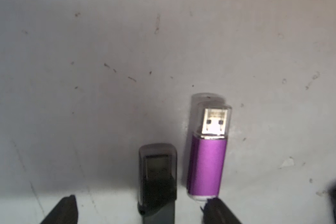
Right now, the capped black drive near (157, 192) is 0.015 m from the gripper tips.
